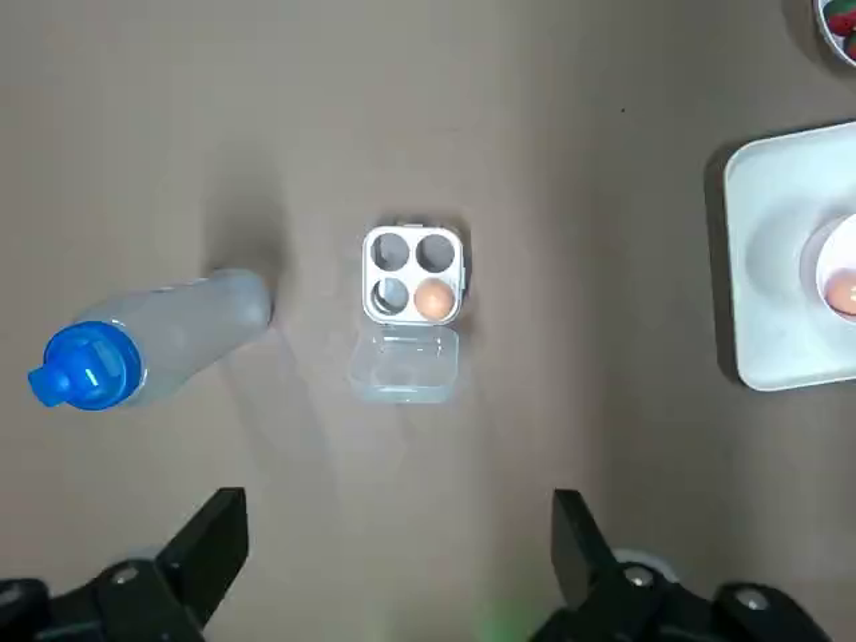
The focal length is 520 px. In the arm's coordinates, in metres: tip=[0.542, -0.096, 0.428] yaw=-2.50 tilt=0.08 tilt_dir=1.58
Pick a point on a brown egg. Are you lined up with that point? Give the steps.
Brown egg: pixel (435, 297)
Spot straight below the gripper: (446, 306)
Offset right in the picture ≈ -0.011 m
Offset up in the picture ≈ 0.009 m
Picture right, in the arm's axes = (cos(yaw), sin(yaw)) = (cos(-2.50), sin(-2.50)) = (-0.801, -0.598)
Picture up, in the arm's axes = (-sin(yaw), cos(yaw)) = (0.598, -0.801)
Move = offset right · picture right + offset up · picture up = -0.011 · (-0.801, -0.598) + 0.009 · (0.598, -0.801) = (0.014, -0.001) m
New position = tip + move = (0.542, -0.096) + (0.014, -0.001) = (0.556, -0.097) m
Length of the move = √(0.014² + (-0.001)²) = 0.014 m
Lined up (within 0.02 m)? 0.014 < 0.02, so yes
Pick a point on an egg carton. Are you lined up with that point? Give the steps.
Egg carton: pixel (403, 254)
Spot straight below the gripper: (446, 306)
Offset right in the picture ≈ -0.047 m
Offset up in the picture ≈ 0.051 m
Picture right, in the arm's axes = (cos(yaw), sin(yaw)) = (cos(-2.50), sin(-2.50)) = (-0.801, -0.598)
Picture up, in the arm's axes = (-sin(yaw), cos(yaw)) = (0.598, -0.801)
Move = offset right · picture right + offset up · picture up = -0.047 · (-0.801, -0.598) + 0.051 · (0.598, -0.801) = (0.068, -0.013) m
New position = tip + move = (0.542, -0.096) + (0.068, -0.013) = (0.610, -0.109) m
Length of the move = √(0.068² + (-0.013)²) = 0.069 m
Lined up (within 0.02 m)? 0.069 ≥ 0.02, so no
